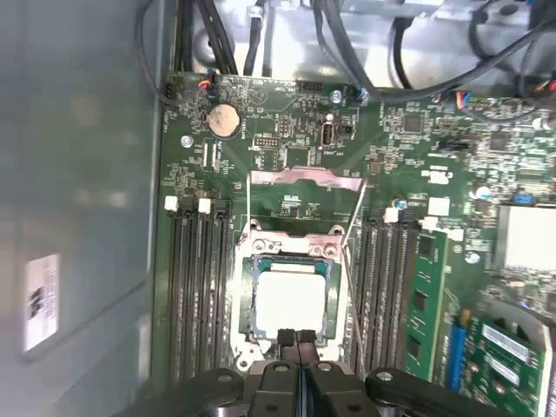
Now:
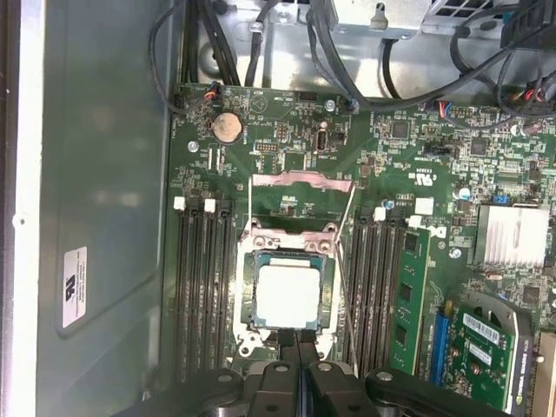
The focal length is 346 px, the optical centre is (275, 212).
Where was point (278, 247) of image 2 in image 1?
[279, 251]
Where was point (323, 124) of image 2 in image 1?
[329, 117]
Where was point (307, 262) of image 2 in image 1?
[312, 268]
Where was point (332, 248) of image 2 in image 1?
[338, 253]
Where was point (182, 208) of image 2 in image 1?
[174, 208]
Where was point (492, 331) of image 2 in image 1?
[518, 346]
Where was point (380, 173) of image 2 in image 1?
[390, 170]
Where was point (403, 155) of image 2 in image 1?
[416, 150]
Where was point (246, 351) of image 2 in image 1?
[244, 364]
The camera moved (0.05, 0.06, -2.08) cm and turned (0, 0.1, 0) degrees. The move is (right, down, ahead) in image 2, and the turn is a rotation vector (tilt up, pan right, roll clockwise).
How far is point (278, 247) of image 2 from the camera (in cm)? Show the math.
Match in image 1: (279, 251)
Lens distortion: small
With the camera's turn undone = (279, 251) rotated by (0, -0.1, 0) degrees = (278, 251)
Shift in y = 251 - 247 = 4 px, too small to triangulate
Estimated depth ≈ 24.7 cm
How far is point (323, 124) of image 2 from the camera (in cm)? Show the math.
Match in image 1: (329, 117)
Lens distortion: small
With the camera's turn undone = (329, 117) rotated by (0, -0.1, 0) degrees = (328, 117)
Shift in y = 117 - 124 = -7 px, too small to triangulate
Estimated depth ≈ 23.3 cm
